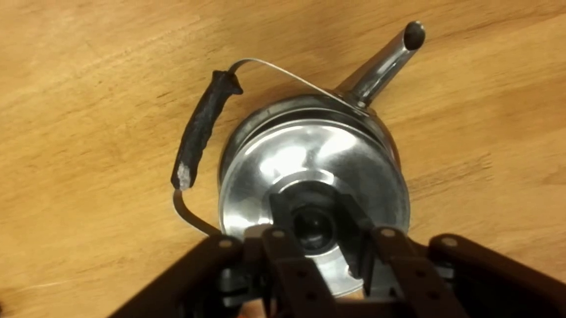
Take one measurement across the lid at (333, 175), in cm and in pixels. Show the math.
Real size: about 8.7 cm
Opposite edges: (223, 180), (400, 173)
Size in pixels = sqrt((400 - 223)^2 + (180 - 173)^2) = 177 px
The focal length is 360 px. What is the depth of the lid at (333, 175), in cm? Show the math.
Depth = focal length * real size / size in pixels = 360 * 8.7 / 177 = 17.7 cm
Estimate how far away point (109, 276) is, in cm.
31.8
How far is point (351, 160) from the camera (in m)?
0.17
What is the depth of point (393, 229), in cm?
13.0
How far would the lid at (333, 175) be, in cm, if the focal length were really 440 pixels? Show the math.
Depth = focal length * real size / size in pixels = 440 * 8.7 / 177 = 21.6 cm
